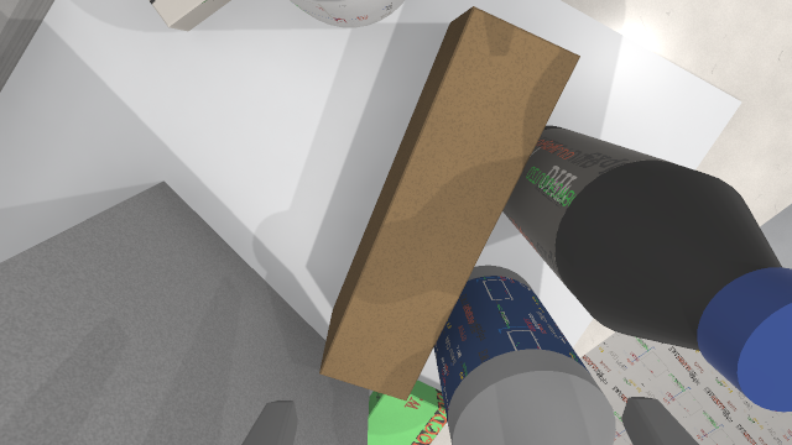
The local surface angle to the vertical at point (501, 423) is 37°.
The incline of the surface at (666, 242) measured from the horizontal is 64°.
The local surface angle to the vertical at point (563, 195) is 0°.
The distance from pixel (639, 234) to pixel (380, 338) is 5.0 inches.
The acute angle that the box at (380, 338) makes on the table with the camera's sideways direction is 68°.
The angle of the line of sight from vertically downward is 19°.
